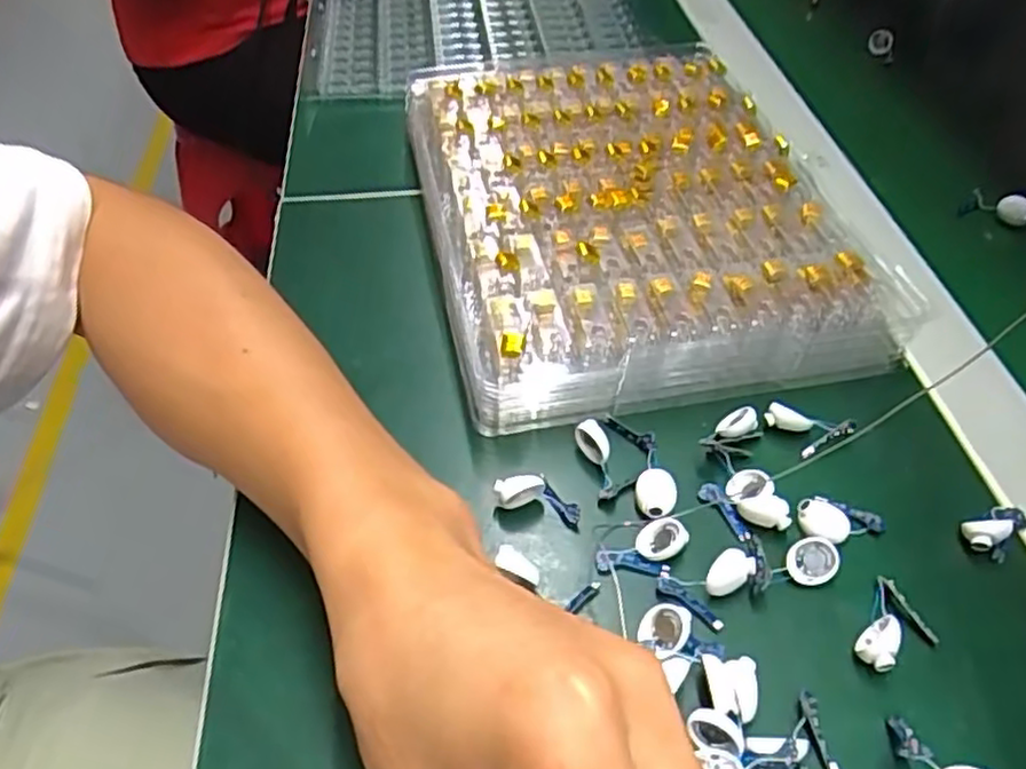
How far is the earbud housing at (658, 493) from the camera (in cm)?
29.4
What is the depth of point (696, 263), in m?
0.381
